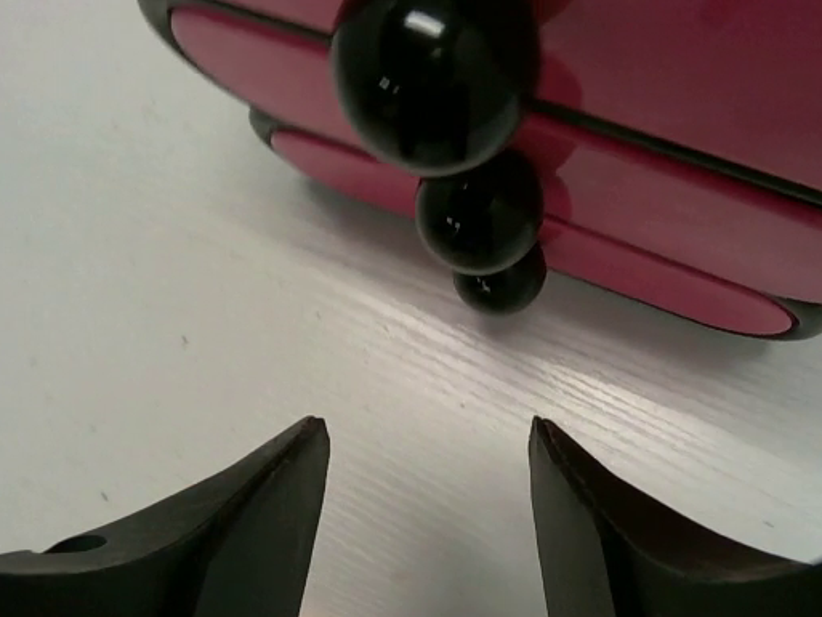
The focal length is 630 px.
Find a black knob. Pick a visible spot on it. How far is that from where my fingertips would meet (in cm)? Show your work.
Where the fingertips would meet: at (427, 435), depth ≈ 14.9 cm
Black knob: at (433, 47), depth ≈ 8.3 cm
Forward = object depth − fingertip depth = 8.3 − 14.9 = -6.6 cm
Right of the fingertips ≈ 0.4 cm
Down from the fingertips ≈ -5.9 cm
Distance = √(forward² + right² + down²) = √((-6.6)² + 0.4² + (-5.9)²) = 8.9 cm
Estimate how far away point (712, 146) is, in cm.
10.7
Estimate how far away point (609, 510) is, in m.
0.091
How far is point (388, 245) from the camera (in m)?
0.249
